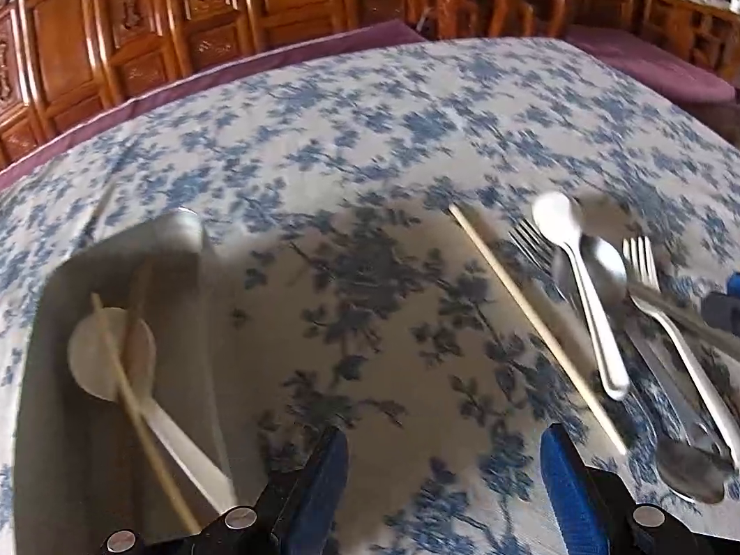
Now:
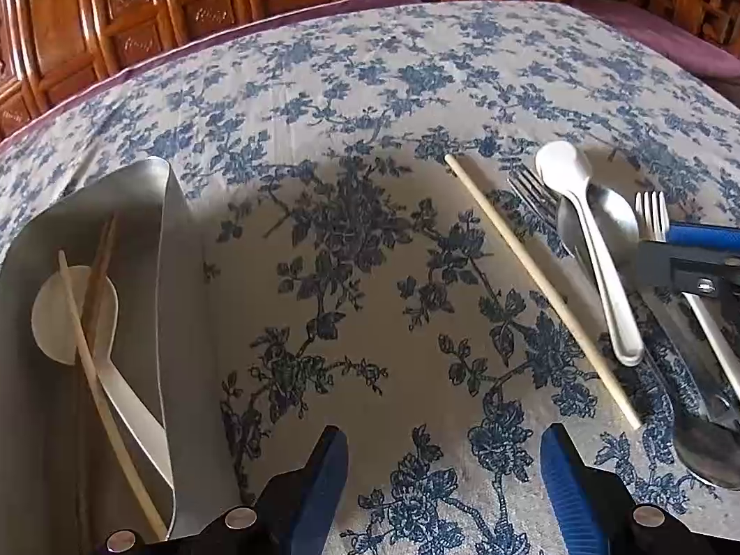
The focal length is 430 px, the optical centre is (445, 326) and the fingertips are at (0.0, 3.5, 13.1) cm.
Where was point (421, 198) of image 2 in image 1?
[430, 248]
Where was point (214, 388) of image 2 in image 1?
[250, 423]
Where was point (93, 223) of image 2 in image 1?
[126, 268]
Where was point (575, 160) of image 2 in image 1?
[569, 211]
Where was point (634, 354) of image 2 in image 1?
[621, 388]
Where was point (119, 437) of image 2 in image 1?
[164, 468]
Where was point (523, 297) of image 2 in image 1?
[523, 340]
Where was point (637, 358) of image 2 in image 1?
[624, 391]
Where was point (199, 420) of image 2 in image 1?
[245, 453]
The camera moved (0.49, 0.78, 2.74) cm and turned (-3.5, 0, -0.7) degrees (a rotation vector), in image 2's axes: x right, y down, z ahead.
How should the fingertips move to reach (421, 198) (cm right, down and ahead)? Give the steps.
In image 1: (430, 248)
Lens distortion: too large to triangulate
Depth by eye ~ 23.5 cm
Right of the camera ~ -1.4 cm
Down from the camera ~ -7.3 cm
From the fingertips = (right, down, depth) - fingertips = (-1.4, -7.3, 23.5) - (0.0, 3.5, 13.1) = (-1.4, -10.8, 10.4) cm
Is that point where the fingertips would close? no
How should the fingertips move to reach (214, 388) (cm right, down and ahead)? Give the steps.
In image 1: (250, 423)
Lens distortion: too large to triangulate
Depth by eye ~ 16.0 cm
Right of the camera ~ -9.7 cm
Down from the camera ~ 2.6 cm
From the fingertips = (right, down, depth) - fingertips = (-9.7, 2.6, 16.0) - (0.0, 3.5, 13.1) = (-9.7, -0.9, 2.9) cm
Is that point where the fingertips would close? no
